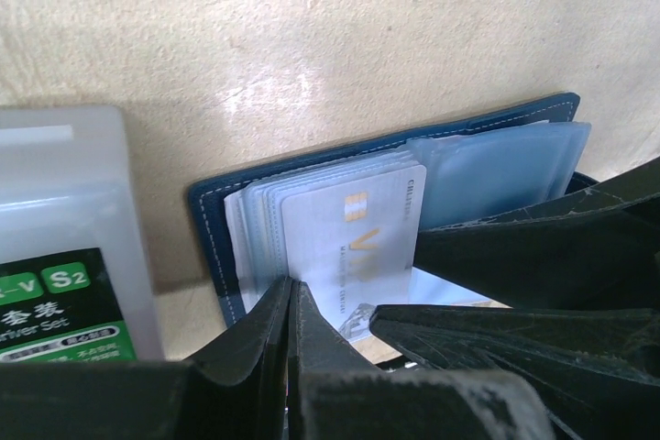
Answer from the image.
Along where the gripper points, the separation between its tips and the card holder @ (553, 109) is 61mm.
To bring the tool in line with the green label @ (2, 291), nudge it left.
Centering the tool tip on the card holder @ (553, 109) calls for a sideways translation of 108mm to the right.
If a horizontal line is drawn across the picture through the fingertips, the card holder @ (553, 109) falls above it.
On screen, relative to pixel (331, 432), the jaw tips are higher.
